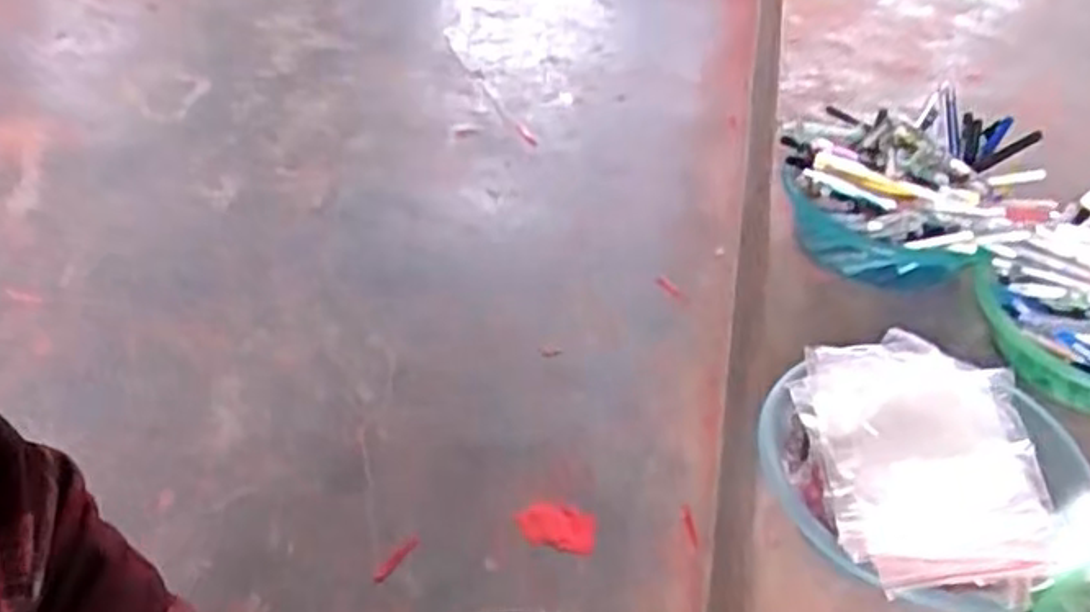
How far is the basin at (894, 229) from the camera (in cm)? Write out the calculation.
Edges: (782, 177), (1043, 177)
True size ≈ 25.4 cm
Apparent size = 1043 - 782 = 261 px
Focal length ≈ 930 px
Distance = focal length * true size / apparent size = 930 * 25.4 / 261 = 90.5 cm
